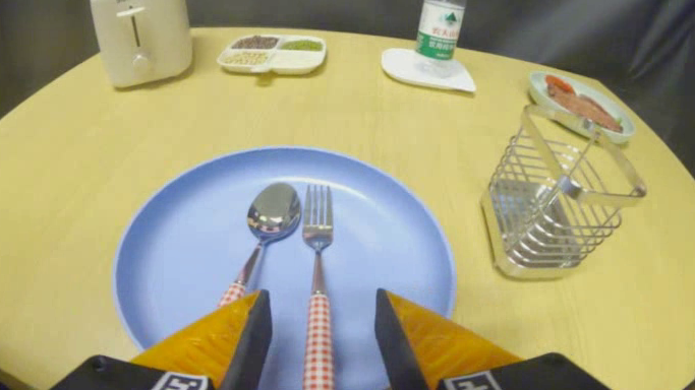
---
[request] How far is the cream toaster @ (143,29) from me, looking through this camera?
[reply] about 12.3 in
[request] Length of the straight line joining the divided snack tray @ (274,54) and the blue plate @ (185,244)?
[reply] about 14.5 in
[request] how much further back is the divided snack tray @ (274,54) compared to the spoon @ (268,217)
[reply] about 8.4 in
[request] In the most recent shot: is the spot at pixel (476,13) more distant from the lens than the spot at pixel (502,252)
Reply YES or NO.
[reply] YES
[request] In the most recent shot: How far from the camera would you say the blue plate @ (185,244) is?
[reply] about 8.3 in
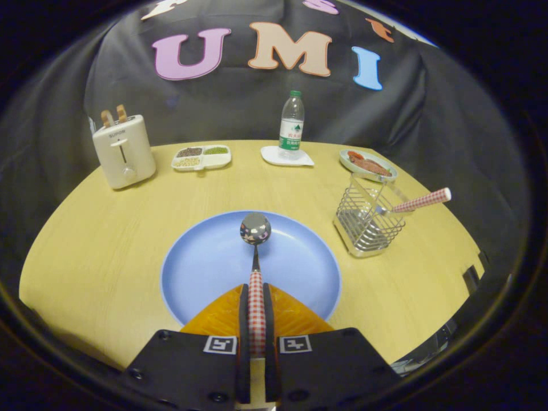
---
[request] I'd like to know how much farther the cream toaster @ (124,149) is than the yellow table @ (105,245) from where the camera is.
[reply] about 3.2 in
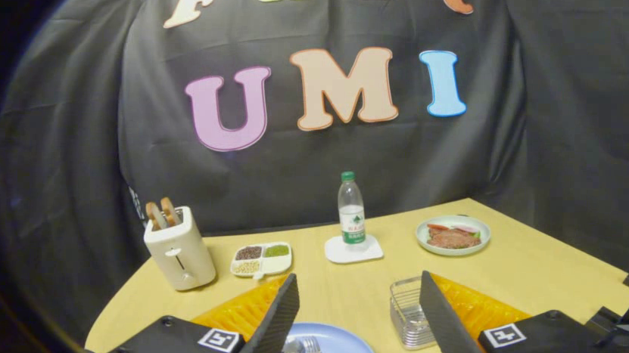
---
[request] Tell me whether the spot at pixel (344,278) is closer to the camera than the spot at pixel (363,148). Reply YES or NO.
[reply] YES
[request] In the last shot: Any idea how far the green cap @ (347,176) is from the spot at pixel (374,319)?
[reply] about 14.1 in
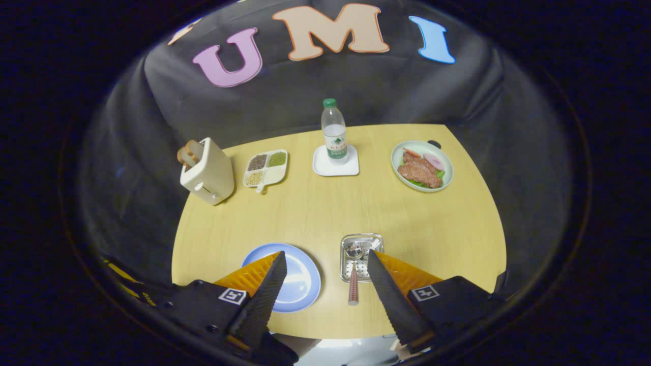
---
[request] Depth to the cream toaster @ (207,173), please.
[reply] about 15.4 in
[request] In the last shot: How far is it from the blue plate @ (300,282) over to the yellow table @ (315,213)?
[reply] about 8.0 in
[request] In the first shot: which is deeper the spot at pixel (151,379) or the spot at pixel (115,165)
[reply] the spot at pixel (115,165)
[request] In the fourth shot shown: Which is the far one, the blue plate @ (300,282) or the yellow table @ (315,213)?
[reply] the yellow table
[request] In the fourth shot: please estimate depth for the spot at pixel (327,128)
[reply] about 15.2 in
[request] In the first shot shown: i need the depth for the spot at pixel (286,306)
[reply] about 7.5 in
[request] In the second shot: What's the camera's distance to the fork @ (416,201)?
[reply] about 7.2 in
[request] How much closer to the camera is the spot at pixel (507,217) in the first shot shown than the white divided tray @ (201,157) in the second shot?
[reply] 9.4 in
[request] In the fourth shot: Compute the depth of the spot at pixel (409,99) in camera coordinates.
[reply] about 19.6 in
